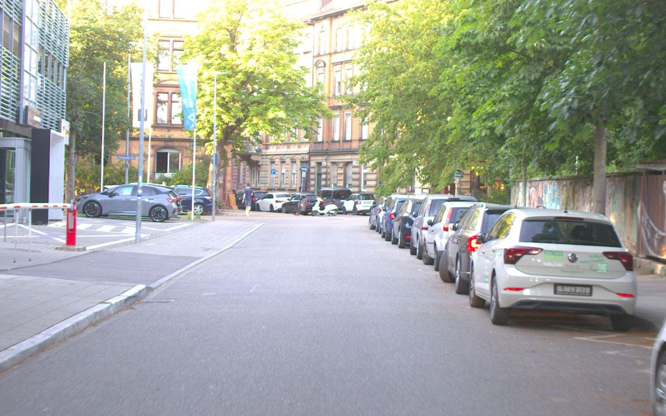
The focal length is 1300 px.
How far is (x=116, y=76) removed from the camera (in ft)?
198

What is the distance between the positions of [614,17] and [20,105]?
28.9m

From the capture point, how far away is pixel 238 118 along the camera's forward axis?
247 ft

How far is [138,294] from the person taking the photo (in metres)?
17.9

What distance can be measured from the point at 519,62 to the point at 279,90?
4965cm

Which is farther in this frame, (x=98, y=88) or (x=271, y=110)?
(x=271, y=110)

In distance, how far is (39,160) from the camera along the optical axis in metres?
42.9

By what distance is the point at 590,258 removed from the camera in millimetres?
15300

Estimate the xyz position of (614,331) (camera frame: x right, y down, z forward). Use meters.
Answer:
(3.32, 1.45, 15.32)

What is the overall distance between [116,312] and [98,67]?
5013cm

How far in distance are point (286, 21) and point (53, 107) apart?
91.6ft

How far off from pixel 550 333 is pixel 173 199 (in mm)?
41235

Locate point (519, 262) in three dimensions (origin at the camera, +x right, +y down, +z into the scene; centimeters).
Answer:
(222, 65, 1546)

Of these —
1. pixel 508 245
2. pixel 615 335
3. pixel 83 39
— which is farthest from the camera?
pixel 83 39

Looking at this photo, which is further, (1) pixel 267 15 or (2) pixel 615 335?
(1) pixel 267 15

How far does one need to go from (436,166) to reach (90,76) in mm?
19682

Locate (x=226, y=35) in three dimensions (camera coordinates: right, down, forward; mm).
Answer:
(-6034, -9752, 73600)

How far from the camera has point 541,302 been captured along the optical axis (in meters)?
15.3

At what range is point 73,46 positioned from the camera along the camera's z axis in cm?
5524

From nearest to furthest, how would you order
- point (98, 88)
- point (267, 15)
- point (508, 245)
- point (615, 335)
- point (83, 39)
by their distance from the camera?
point (615, 335), point (508, 245), point (98, 88), point (83, 39), point (267, 15)

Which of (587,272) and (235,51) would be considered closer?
(587,272)

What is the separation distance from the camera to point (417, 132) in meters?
48.8

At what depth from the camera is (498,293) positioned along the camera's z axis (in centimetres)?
1604
